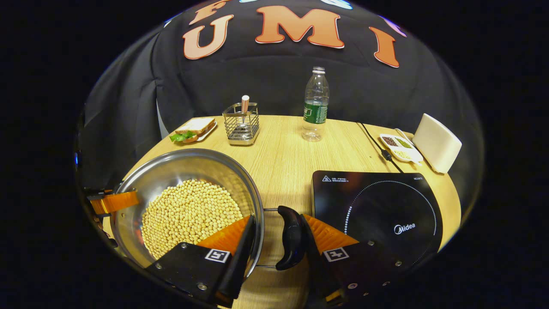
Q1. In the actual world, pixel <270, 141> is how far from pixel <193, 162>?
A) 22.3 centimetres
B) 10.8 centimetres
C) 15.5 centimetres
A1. A

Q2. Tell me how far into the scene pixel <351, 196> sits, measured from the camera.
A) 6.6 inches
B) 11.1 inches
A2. A

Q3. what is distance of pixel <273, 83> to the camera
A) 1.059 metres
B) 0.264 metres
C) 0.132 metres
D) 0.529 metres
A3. D

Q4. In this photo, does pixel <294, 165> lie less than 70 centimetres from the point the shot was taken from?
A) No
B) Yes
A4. B

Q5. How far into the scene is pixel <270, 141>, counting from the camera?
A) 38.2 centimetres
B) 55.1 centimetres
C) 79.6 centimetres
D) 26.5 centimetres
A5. A

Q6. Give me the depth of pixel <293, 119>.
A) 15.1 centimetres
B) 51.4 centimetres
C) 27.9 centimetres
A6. B

